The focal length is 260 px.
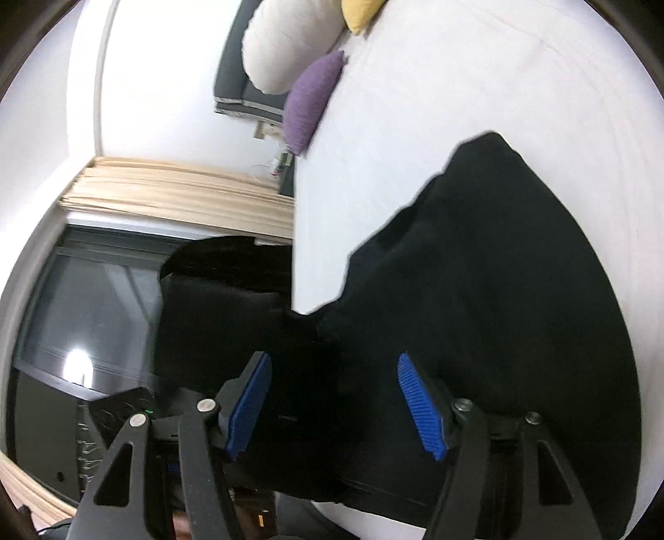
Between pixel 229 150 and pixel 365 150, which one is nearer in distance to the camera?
pixel 365 150

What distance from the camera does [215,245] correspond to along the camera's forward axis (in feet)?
3.649

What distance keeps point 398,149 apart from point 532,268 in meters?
0.192

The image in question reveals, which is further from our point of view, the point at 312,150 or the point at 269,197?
the point at 269,197

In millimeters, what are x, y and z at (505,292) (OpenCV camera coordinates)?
(88, 3, 106)

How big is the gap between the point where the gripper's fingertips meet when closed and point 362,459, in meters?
0.089

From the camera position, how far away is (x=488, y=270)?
0.116m

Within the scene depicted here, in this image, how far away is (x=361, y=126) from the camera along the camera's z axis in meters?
0.329

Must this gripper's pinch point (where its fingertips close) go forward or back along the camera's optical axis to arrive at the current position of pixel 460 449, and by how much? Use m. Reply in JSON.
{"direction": "back", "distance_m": 0.074}

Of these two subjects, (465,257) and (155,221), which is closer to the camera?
(465,257)

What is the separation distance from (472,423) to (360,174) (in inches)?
12.21

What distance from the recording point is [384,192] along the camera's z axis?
0.252 meters

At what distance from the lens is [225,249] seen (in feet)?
3.640

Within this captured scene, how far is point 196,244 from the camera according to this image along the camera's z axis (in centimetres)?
109.1

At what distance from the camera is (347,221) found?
13.07 inches

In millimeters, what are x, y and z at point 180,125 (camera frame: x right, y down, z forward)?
(-1244, -1336, 1495)

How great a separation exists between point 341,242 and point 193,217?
1.417 meters

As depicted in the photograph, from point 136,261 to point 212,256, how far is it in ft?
3.198

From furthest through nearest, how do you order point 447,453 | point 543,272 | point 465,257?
point 465,257
point 543,272
point 447,453

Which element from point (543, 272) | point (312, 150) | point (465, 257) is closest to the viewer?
point (543, 272)

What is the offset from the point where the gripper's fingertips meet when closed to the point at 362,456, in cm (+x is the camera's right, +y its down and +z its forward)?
(2.1, 8.2, 2.1)

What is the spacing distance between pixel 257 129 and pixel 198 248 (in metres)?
1.158

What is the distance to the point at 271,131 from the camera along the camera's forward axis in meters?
1.625

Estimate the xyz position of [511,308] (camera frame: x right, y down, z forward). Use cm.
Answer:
(8.9, 1.0, 10.2)

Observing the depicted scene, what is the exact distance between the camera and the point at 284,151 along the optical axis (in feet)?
5.200

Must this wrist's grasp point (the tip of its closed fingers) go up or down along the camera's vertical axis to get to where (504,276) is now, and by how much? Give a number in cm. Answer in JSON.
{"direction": "up", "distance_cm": 4.2}

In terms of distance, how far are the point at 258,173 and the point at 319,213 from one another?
181.6 cm
